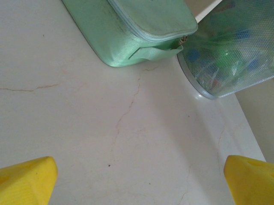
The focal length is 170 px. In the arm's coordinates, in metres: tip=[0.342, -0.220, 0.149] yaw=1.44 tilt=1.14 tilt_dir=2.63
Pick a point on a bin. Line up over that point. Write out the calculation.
Bin: at (231, 55)
Going straight down, the gripper lands at: (65, 184)
Error right in the image ≈ 0.259 m
Error up in the image ≈ 0.257 m
Image right, in the arm's axes = (cos(yaw), sin(yaw)) = (cos(1.44), sin(1.44)) = (0.130, 0.991)
Image up, in the arm's axes = (-sin(yaw), cos(yaw)) = (-0.991, 0.130)
Move = error right × image right + error up × image up = 0.259 × (0.130, 0.991) + 0.257 × (-0.991, 0.130) = (-0.221, 0.290) m
Goal = tip + move = (0.342, -0.220) + (-0.221, 0.290) = (0.121, 0.070) m
Length of the move = √((-0.221)² + 0.290²) = 0.365 m
Lined up before the move (within 0.02 m)? 0.365 ≥ 0.02, so no
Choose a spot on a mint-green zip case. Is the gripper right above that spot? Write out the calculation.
Mint-green zip case: at (137, 30)
Going straight down, the gripper lands at: (65, 184)
Error right in the image ≈ 0.028 m
Error up in the image ≈ 0.187 m
Image right, in the arm's axes = (cos(yaw), sin(yaw)) = (cos(1.44), sin(1.44)) = (0.130, 0.991)
Image up, in the arm's axes = (-sin(yaw), cos(yaw)) = (-0.991, 0.130)
Move = error right × image right + error up × image up = 0.028 × (0.130, 0.991) + 0.187 × (-0.991, 0.130) = (-0.182, 0.052) m
Goal = tip + move = (0.342, -0.220) + (-0.182, 0.052) = (0.160, -0.168) m
Length of the move = √((-0.182)² + 0.052²) = 0.189 m
Lined up (within 0.02 m)? 0.189 ≥ 0.02, so no
